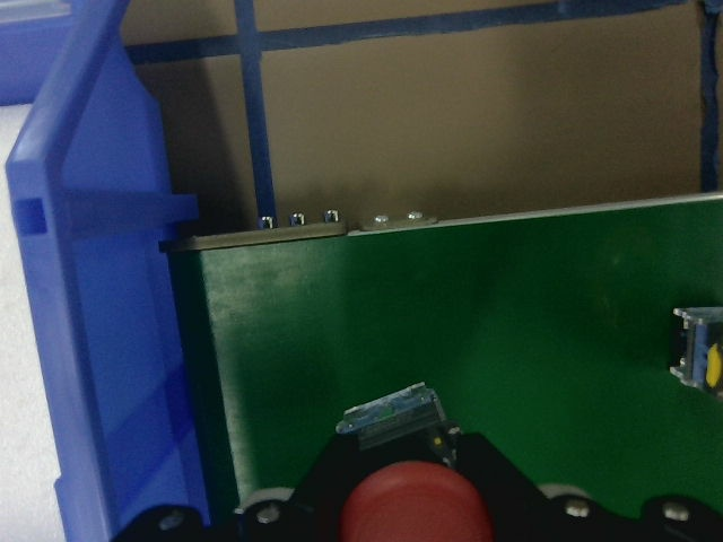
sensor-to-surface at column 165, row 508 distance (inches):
4
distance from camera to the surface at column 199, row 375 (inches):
9
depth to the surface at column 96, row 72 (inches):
7
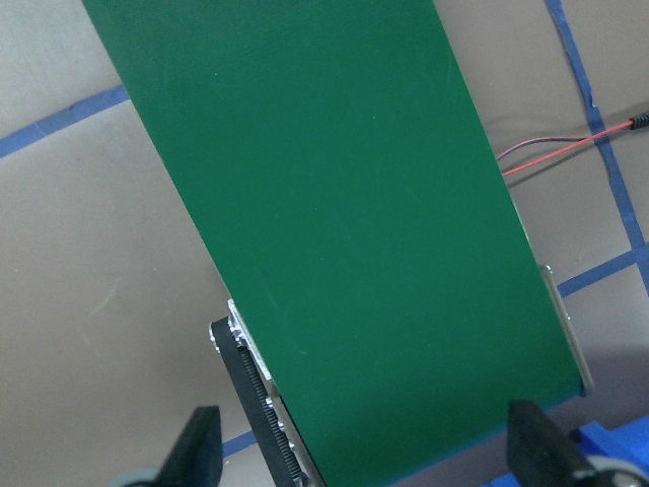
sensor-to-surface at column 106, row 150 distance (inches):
11
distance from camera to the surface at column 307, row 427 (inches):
10
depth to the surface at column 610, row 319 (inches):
13
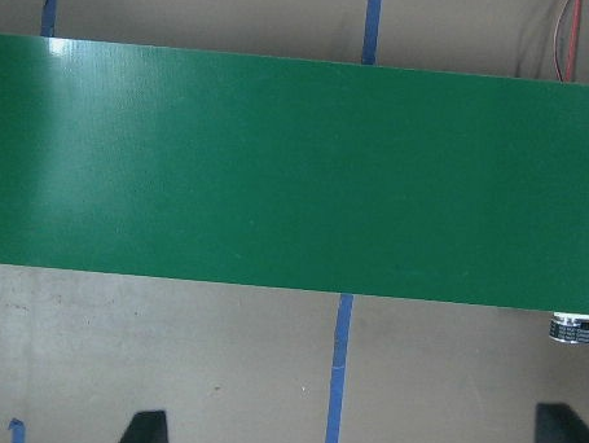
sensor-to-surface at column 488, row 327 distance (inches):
18
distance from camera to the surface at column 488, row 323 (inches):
18
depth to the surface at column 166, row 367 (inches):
19
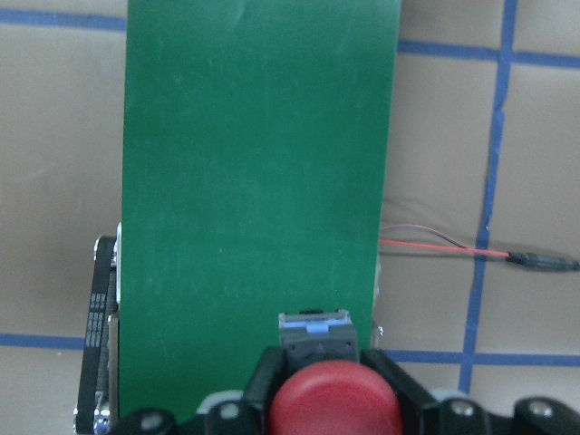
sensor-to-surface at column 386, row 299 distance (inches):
13
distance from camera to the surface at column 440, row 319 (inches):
13
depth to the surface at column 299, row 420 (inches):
4
